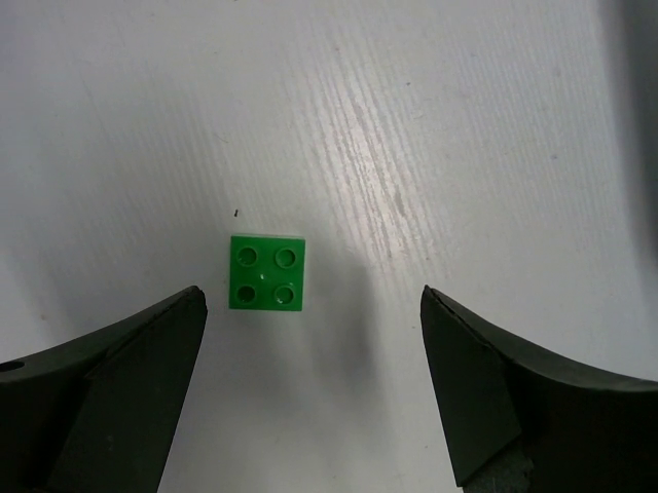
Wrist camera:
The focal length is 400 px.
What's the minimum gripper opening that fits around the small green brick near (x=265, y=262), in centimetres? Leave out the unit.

3.2

